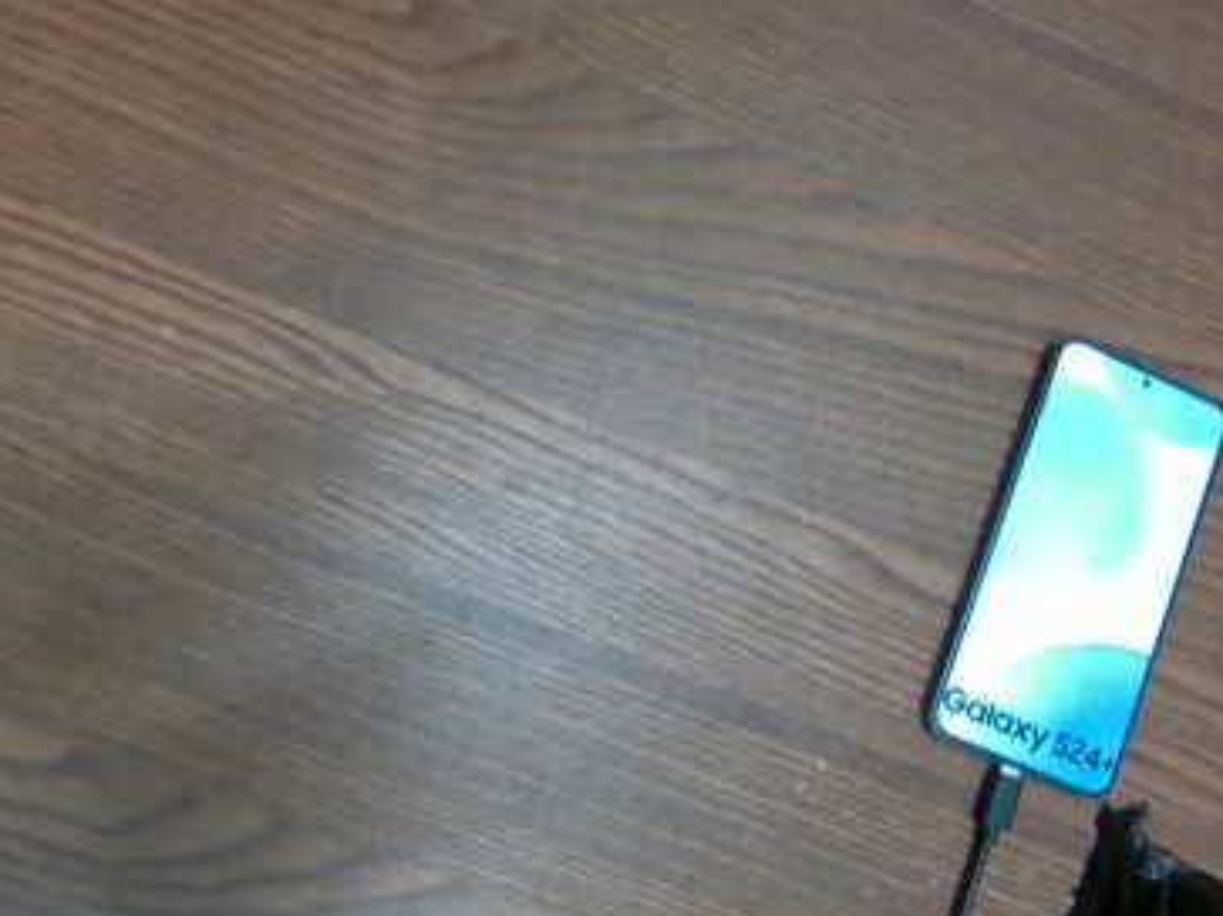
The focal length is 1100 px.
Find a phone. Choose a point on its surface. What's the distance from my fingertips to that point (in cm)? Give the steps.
Where the fingertips would meet: at (470, 904), depth: about 9.5 cm
Phone: at (1042, 681), depth: about 39.4 cm
Ahead = object depth - fingertip depth = 39.4 - 9.5 = 29.9 cm
Right of the fingertips: about 20.4 cm
Down from the fingertips: about 2.6 cm
Distance = sqrt(ahead^2 + right^2 + down^2) = sqrt(29.9^2 + 20.4^2 + 2.6^2) = 36.3 cm
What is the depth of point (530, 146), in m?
0.39
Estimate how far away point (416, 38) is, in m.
0.39
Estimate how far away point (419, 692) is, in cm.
37.1
